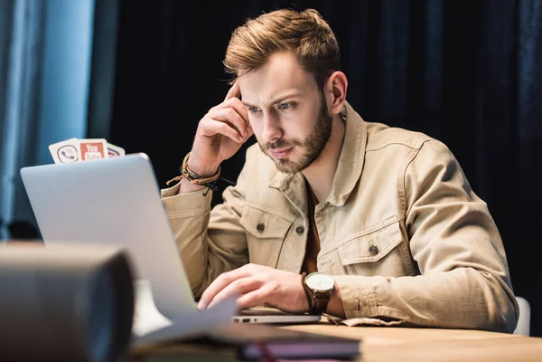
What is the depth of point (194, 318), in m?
0.906
